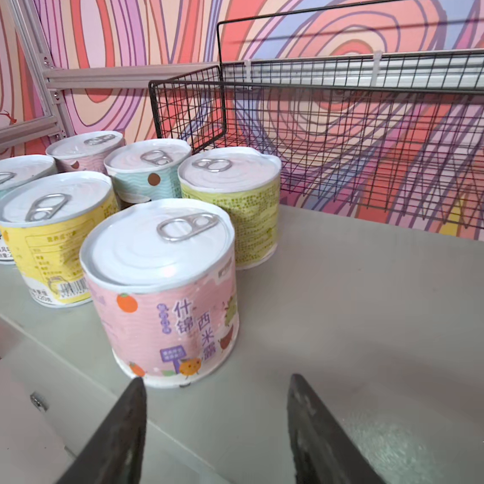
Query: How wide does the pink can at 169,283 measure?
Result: Looks like 65 mm.
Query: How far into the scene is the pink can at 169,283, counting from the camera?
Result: Somewhere near 114 mm.
